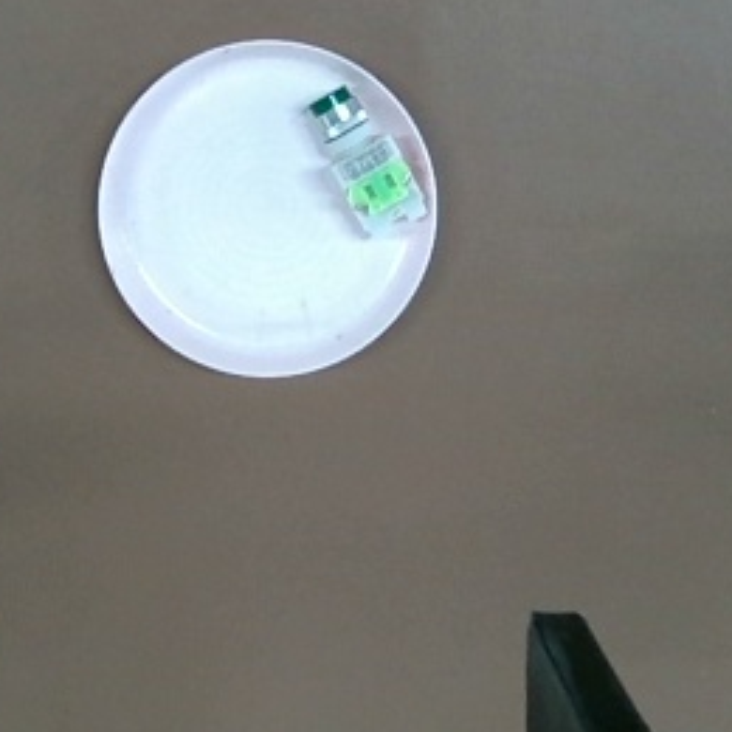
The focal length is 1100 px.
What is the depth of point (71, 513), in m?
0.627
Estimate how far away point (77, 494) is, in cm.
62.6
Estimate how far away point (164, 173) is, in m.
0.606
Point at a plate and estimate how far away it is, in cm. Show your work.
Pixel: (237, 251)
Edge pixels: (268, 40), (268, 375)
Span in pixels = 375 − 40 = 335 px
Real span ≈ 18.6 cm
Depth = focal length × real span / span in pixels = 1100 × 18.6 / 335 = 61.1 cm
